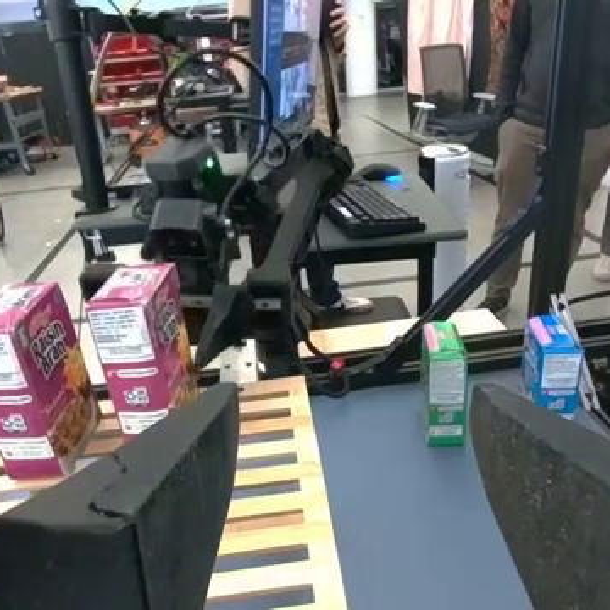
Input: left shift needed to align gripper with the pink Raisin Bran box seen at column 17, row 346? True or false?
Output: true
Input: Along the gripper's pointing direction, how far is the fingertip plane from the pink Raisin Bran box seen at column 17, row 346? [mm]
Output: 210 mm
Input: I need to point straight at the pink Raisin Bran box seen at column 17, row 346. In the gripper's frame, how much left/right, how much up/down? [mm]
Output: left: 188 mm; down: 80 mm
